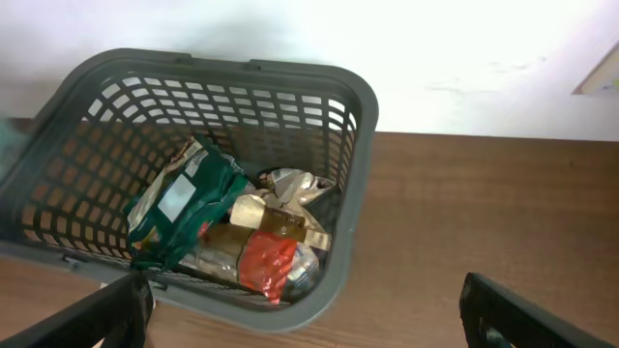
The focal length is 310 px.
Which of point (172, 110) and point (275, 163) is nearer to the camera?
point (172, 110)

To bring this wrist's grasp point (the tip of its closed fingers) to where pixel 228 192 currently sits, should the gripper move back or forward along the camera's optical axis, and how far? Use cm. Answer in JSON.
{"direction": "forward", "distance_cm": 34.3}

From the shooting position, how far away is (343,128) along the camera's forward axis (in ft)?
1.441

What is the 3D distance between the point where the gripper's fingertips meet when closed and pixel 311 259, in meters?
0.380

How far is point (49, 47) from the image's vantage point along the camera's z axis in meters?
0.580

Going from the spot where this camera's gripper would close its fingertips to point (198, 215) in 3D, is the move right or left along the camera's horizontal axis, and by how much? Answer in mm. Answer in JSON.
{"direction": "left", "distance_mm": 149}

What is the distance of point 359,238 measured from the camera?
0.571 m

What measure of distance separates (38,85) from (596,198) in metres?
1.147

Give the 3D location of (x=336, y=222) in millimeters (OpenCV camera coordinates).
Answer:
(28, 48, 302)

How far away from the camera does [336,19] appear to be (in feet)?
1.477

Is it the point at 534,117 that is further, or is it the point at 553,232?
the point at 534,117

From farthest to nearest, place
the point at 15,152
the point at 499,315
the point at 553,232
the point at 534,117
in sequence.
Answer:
the point at 534,117 > the point at 553,232 > the point at 15,152 > the point at 499,315

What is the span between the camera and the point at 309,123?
1.581 feet

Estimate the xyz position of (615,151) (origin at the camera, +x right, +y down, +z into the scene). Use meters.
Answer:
(0.588, -0.041, 0.593)

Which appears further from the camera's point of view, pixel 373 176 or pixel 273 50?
pixel 373 176

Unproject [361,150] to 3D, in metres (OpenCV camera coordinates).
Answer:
(0.058, -0.024, 0.336)

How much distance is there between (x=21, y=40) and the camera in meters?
0.572

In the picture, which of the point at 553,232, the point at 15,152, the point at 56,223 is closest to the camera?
the point at 15,152

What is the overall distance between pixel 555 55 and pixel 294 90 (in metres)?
0.386

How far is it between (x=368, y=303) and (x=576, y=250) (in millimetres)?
358

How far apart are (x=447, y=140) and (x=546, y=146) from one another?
0.187 meters

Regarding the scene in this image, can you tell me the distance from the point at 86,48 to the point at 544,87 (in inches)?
31.47

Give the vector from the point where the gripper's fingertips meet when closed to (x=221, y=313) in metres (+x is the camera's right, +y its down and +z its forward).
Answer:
(-0.075, 0.088, 0.179)

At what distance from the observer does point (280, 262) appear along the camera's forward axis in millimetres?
450

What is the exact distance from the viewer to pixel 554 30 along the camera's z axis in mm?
419

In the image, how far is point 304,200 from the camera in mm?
553

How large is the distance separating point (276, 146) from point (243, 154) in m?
0.087
